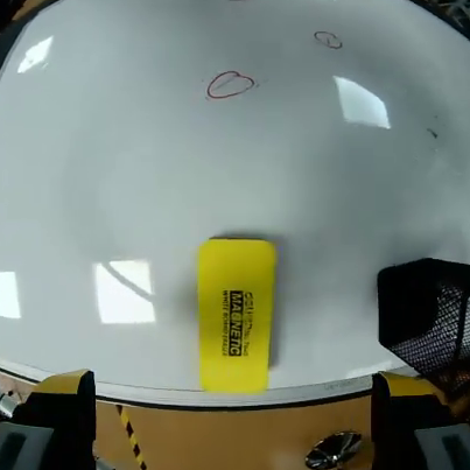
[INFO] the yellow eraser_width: 4.7 centimetres.
